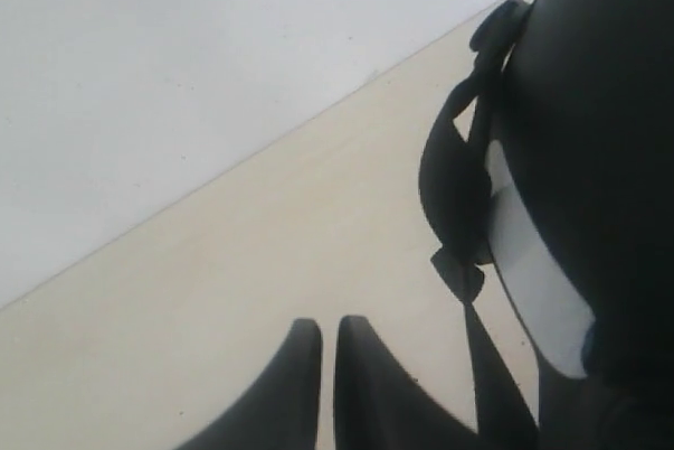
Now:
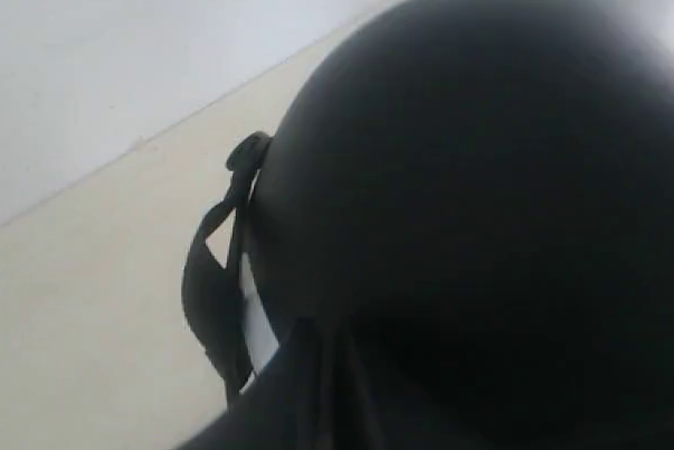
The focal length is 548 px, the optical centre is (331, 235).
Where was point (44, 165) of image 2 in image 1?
[295, 99]
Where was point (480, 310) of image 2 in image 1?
out of view
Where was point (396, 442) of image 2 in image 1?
on the gripper
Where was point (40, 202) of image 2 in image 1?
[291, 134]
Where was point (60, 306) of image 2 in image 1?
[302, 228]
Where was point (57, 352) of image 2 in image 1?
[297, 269]
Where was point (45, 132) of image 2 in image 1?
[297, 67]
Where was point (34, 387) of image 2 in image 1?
[277, 297]
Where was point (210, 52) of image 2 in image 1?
out of view
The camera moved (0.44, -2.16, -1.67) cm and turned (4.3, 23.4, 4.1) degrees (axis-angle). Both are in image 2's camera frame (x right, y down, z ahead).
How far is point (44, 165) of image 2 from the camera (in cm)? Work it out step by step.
Same point in image 1: (295, 99)
Lens distortion: small
Corrected for the turn = (295, 99) rotated by (-4.3, -23.4, -4.1) degrees = (43, 140)
Parallax in y = 140 - 165 = -25 px
Pixels from centre = 140 - 235 = -95 px
Depth = (focal length · move down - pixels from centre · move ahead) / parallax = (548 · (-2.16) - (-95) · (-1.67)) / (-25) = (-1183.68 - 158.65) / (-25) = -1342.33 / (-25) = 53.7 cm
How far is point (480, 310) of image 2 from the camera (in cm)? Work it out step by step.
Same point in image 1: out of view, so can't triangulate
Estimated depth ≈ 10.8 cm
